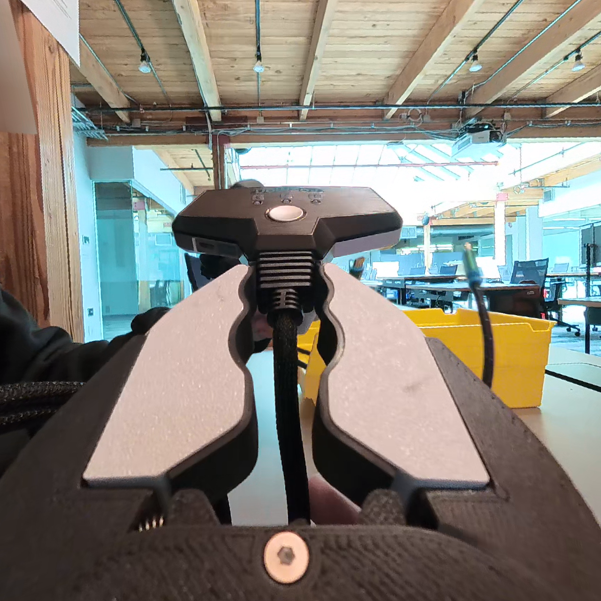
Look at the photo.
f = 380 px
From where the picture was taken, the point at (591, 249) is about 276 cm away.
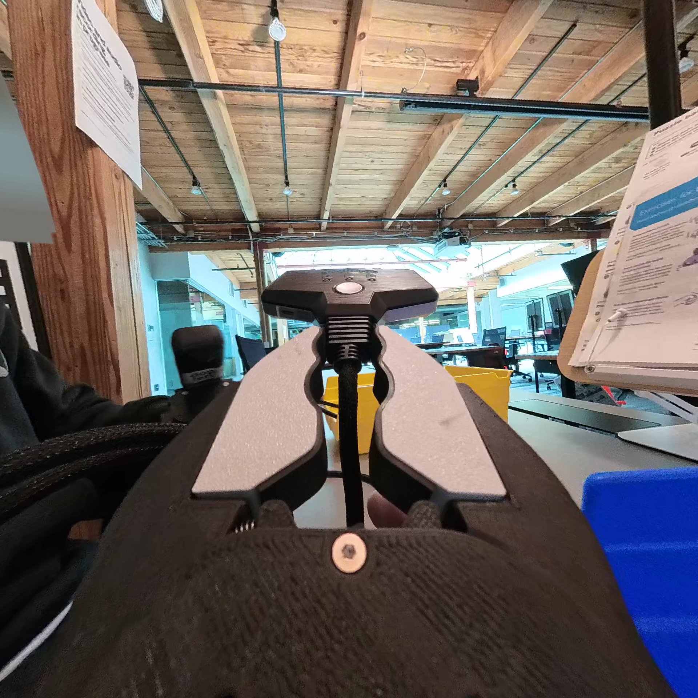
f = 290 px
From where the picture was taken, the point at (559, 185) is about 464 cm away.
